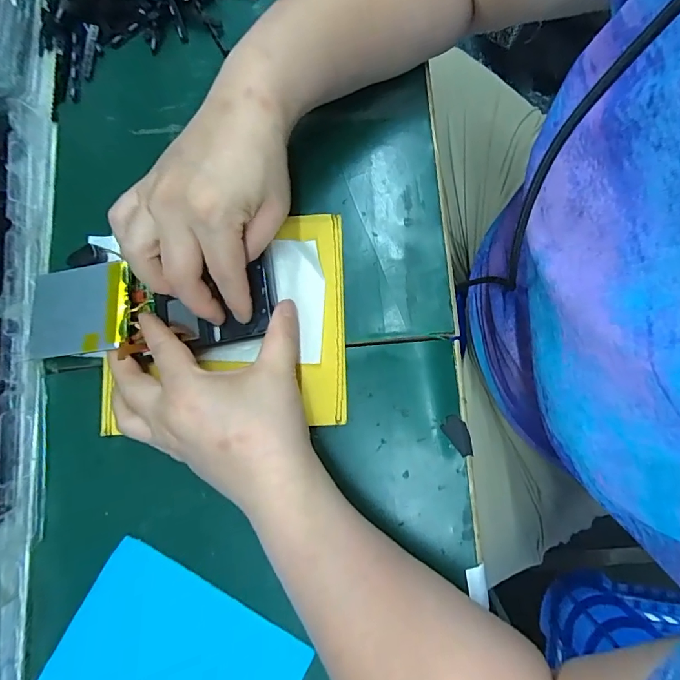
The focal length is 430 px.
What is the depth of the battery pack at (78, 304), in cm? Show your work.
Opposite edges: (32, 310), (127, 310)
Real size ≈ 6.6 cm
Size in the image = 127 - 32 = 95 px
Depth = focal length * real size / size in the image = 430 * 6.6 / 95 = 29.9 cm
